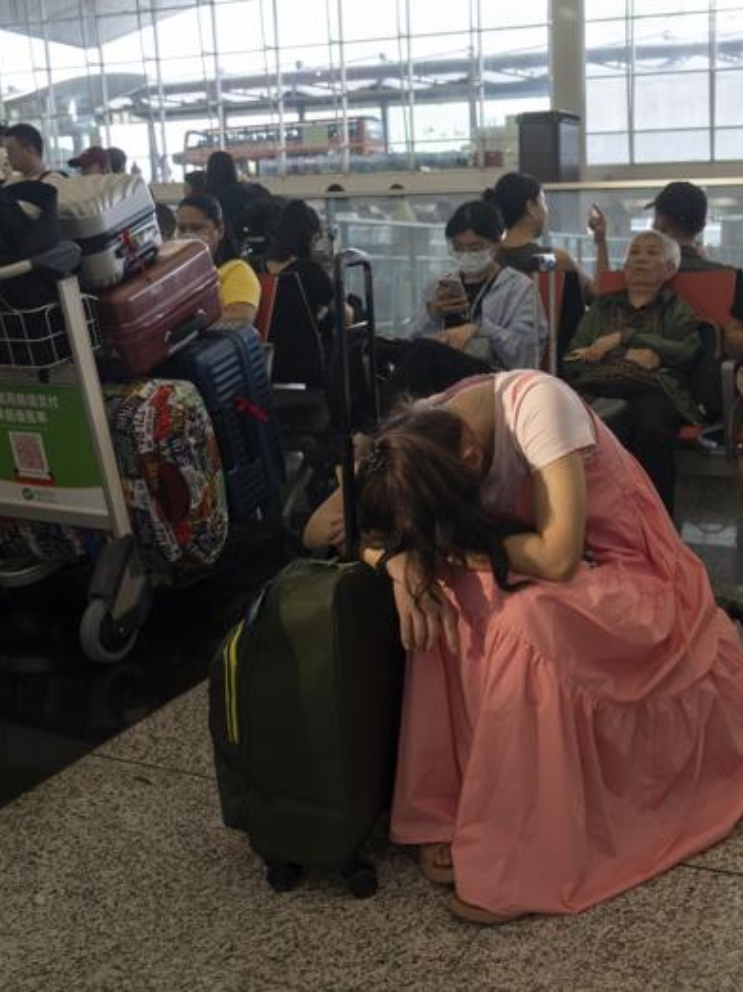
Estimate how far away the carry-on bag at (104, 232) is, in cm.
304.7
